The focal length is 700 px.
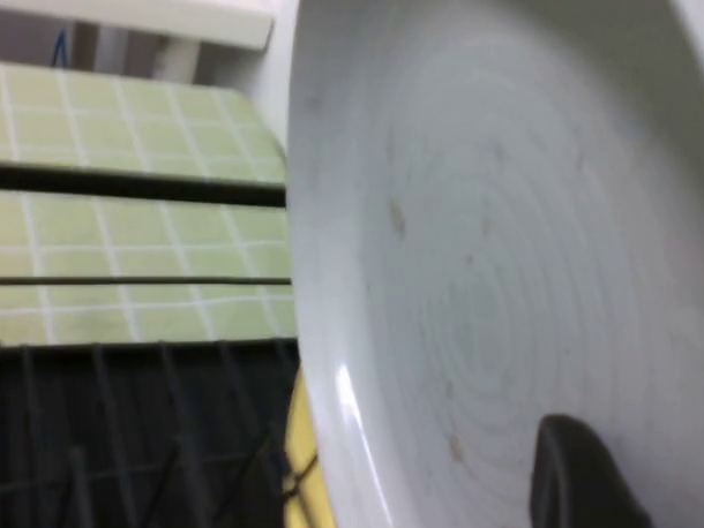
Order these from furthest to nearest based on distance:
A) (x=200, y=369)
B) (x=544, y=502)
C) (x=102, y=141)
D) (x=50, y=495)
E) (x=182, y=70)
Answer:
(x=182, y=70), (x=102, y=141), (x=200, y=369), (x=50, y=495), (x=544, y=502)

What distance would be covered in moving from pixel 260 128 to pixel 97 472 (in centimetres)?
31.6

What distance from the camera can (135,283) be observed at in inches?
14.32

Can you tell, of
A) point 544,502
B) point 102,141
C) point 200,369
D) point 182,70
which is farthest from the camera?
point 182,70

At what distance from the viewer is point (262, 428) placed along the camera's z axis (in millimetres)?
301

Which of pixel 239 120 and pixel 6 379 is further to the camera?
pixel 239 120

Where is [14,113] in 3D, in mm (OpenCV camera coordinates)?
(-206, -92, 433)

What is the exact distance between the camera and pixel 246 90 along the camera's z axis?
708 millimetres

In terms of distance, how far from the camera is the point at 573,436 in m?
0.11

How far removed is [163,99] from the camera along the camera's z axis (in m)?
0.50

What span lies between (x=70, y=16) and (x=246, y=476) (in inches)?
18.47

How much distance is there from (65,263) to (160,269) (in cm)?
4.7

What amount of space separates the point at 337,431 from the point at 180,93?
1.232 feet

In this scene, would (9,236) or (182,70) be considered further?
(182,70)

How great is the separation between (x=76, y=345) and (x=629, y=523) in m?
0.27

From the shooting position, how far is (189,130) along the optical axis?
48.3 cm

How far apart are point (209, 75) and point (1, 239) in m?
0.45

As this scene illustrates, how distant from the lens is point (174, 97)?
0.51m

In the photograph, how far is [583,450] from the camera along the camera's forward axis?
0.331 feet

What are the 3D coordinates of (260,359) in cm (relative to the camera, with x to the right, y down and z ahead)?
(-4.4, 4.6, 33.3)

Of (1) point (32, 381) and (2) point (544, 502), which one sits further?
(1) point (32, 381)

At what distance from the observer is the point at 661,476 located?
10.5cm

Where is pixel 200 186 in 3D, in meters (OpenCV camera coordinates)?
(-0.096, -0.049, 0.445)
